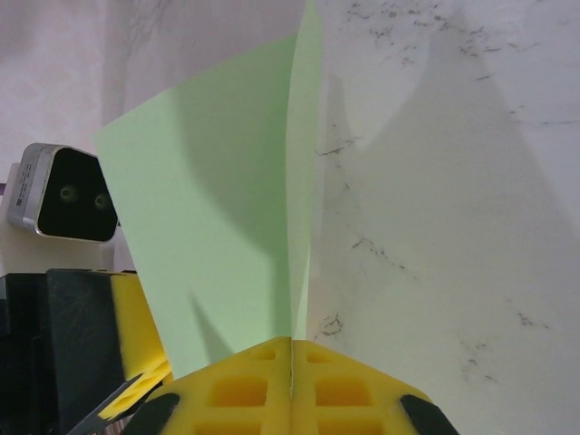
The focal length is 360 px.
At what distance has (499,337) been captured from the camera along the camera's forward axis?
0.09 m

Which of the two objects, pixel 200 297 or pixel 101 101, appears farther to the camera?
pixel 101 101

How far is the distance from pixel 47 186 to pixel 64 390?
3.60 inches

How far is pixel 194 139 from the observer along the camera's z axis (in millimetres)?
121

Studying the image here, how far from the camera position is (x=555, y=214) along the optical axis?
0.273ft

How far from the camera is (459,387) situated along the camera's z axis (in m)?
0.10

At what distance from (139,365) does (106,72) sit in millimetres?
559

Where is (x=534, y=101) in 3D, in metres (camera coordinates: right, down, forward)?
(0.060, -0.029, 0.087)

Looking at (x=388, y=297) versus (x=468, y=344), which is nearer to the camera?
(x=468, y=344)

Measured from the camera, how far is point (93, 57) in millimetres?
530

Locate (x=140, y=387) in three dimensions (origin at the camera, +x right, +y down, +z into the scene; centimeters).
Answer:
(-5.2, 5.8, 12.4)

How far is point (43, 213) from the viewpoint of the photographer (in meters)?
0.16

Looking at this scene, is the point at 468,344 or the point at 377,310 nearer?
the point at 468,344

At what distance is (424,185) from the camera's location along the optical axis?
4.39 inches

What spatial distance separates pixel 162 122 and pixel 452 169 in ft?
0.31

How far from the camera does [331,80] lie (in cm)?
14.8

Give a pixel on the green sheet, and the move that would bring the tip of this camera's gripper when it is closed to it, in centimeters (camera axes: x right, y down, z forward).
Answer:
[227,236], offset (-2.2, -3.1, 2.8)

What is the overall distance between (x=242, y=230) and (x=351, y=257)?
0.144ft
